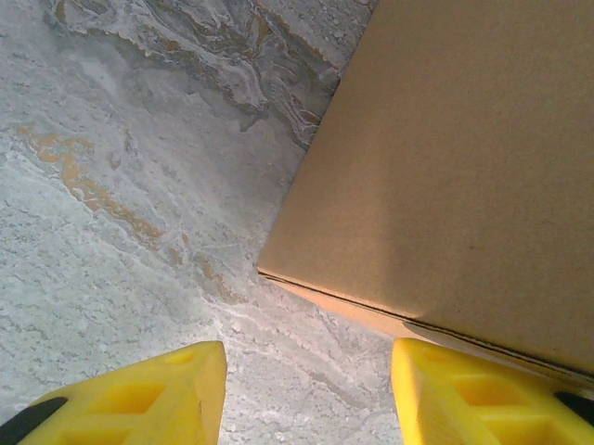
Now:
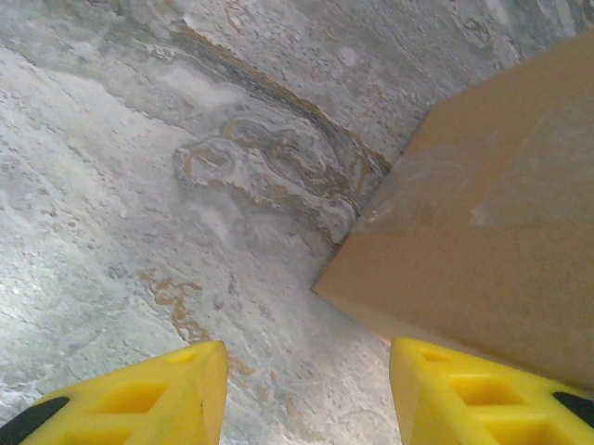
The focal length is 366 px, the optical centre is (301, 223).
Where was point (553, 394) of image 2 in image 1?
on the gripper
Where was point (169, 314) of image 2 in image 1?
[58, 173]
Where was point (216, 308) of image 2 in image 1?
[113, 166]
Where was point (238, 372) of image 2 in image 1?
[146, 234]
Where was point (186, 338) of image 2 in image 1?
[81, 199]
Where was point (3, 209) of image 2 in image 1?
out of view
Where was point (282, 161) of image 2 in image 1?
[171, 15]
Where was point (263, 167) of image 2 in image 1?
[149, 19]
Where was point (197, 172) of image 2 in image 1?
[72, 19]
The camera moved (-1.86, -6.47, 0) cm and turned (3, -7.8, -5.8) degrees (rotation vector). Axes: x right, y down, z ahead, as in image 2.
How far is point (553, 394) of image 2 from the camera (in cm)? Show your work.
In image 1: it moves with the camera, so can't triangulate
Depth by eye ≈ 6.1 cm
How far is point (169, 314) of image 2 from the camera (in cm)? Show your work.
In image 1: (58, 173)
Lens distortion: small
With the camera's turn undone = (58, 173) rotated by (-3, 7.8, 5.8) degrees = (130, 175)
Disparity in y = 175 - 314 = -139 px
Pixels from centre = 175 - 223 = -48 px
Depth = (focal length * move down - pixels from centre * move ahead) / disparity = (366 * (-6.47) - (-48) * 0) / (-139) = (-2368.02 - 0) / (-139) = -2368.02 / (-139) = 17.0 cm
